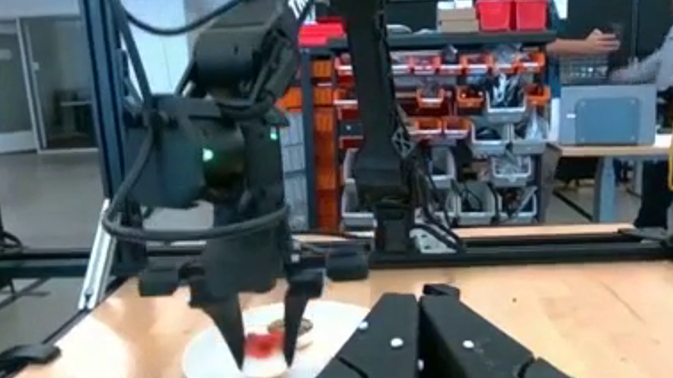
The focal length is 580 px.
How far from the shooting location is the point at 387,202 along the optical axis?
755mm

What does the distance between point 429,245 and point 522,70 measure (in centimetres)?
157.6

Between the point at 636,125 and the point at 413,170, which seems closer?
the point at 413,170

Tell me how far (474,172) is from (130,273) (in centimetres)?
165.8

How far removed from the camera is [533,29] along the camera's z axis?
2.133m

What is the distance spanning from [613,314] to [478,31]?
1.740 metres

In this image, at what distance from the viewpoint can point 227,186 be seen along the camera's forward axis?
0.399 meters

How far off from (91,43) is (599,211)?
6.700 ft

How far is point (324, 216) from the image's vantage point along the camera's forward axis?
99.81 inches

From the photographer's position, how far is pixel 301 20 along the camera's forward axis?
48.7 centimetres

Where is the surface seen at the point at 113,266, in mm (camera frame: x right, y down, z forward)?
(-292, 102, 760)

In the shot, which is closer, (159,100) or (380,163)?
(159,100)

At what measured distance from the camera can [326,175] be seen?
2509 millimetres

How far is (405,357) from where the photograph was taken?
0.242ft

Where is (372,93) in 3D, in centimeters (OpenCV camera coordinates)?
(4.5, -11.4, 69.2)

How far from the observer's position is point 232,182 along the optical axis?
40.2cm

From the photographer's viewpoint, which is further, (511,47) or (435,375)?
(511,47)

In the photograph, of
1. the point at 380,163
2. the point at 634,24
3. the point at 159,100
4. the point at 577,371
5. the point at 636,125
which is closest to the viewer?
the point at 159,100

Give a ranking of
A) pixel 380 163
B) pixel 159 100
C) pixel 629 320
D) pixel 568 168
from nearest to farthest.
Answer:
pixel 159 100 → pixel 629 320 → pixel 380 163 → pixel 568 168

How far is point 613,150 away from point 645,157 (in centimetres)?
10.3

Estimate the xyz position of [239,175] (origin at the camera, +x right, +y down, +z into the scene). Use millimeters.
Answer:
(-67, -9, 406)

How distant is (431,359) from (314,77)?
8.000ft

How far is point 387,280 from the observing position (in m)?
0.714
